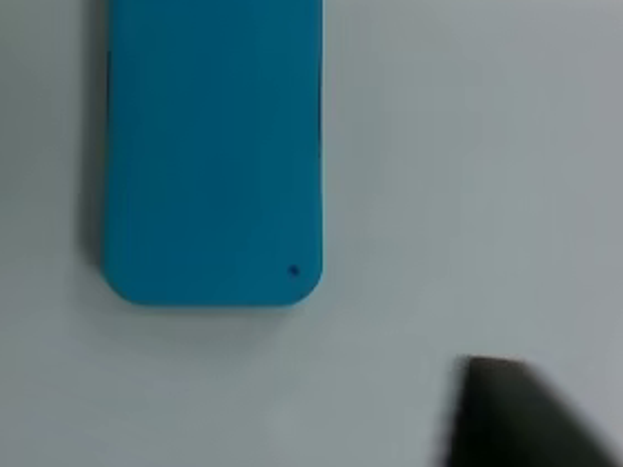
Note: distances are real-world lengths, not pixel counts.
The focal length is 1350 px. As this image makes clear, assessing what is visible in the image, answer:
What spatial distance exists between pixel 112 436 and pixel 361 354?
66 mm

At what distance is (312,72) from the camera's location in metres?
0.34

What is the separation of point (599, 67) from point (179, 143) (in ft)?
0.36

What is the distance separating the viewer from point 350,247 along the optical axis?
0.35m

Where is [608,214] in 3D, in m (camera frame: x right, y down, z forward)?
(0.075, -0.005, 0.354)

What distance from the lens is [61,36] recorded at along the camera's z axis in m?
0.34

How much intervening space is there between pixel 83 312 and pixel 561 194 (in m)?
0.12

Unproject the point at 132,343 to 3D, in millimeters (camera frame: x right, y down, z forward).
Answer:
(-45, 28, 342)

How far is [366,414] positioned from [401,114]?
77mm

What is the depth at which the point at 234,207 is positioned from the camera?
0.34 m

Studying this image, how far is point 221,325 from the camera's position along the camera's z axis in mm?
344

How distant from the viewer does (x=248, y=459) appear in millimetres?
343

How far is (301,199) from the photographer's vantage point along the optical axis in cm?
33.8

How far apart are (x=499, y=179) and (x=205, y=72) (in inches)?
3.14

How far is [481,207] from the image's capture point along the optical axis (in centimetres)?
35.1

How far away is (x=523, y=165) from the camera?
0.35 m

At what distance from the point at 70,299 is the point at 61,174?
32mm

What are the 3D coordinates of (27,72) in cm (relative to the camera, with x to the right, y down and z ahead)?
(-7.2, -4.1, 34.0)
